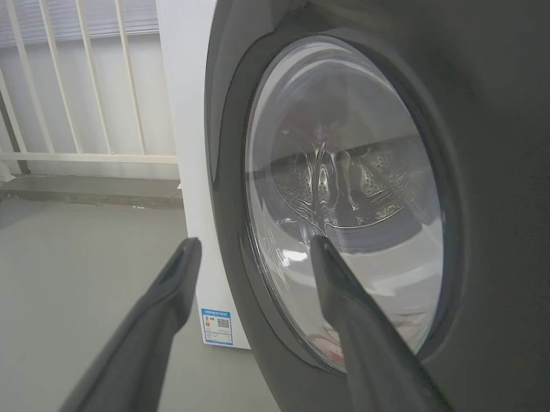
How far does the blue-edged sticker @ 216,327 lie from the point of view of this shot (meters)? 0.604 meters.
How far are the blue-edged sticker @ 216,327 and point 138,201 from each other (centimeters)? 85.5 centimeters.
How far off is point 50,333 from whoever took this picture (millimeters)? 648 millimeters.
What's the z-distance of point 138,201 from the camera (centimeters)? 124.0 centimeters.
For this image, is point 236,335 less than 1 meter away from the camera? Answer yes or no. Yes.
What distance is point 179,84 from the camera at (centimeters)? 39.7 centimeters.
